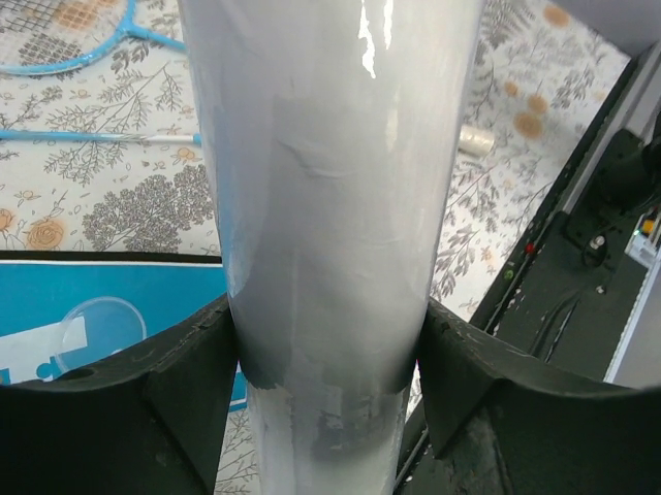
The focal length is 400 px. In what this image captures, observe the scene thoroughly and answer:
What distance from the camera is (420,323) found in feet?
0.38

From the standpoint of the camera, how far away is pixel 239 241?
0.09 metres

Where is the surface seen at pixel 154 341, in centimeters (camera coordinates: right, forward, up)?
(-4.2, 9.5, -2.1)

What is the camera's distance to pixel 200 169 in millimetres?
394

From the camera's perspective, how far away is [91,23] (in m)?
0.42

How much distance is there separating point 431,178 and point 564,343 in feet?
1.31

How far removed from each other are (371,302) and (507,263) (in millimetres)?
377

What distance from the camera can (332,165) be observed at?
0.08 m

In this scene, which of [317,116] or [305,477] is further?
[305,477]

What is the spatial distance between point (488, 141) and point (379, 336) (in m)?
0.40

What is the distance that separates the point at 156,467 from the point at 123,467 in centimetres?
1.1

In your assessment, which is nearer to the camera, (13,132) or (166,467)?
(166,467)

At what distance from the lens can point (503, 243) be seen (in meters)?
0.43

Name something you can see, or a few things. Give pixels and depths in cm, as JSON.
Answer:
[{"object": "tube", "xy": [331, 187], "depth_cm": 7.8}]

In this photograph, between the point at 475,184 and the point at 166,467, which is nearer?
the point at 166,467

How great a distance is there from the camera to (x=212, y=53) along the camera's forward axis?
72mm

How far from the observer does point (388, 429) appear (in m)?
0.13

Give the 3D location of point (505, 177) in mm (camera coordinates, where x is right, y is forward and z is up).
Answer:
(200, 463, 85)
